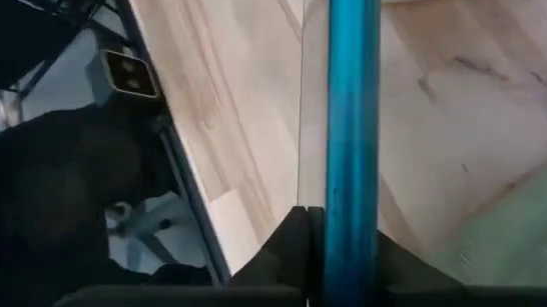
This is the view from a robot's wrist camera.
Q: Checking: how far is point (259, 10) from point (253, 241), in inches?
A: I get 6.9 inches.
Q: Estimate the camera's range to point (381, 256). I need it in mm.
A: The depth is 68 millimeters.
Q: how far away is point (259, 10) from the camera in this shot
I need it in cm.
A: Point (259, 10) sits about 24.9 centimeters away.
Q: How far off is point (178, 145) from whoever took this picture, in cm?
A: Estimated at 28.5 centimeters.
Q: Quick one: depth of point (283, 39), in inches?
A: Around 9.3 inches.
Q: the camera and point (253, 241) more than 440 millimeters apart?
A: No
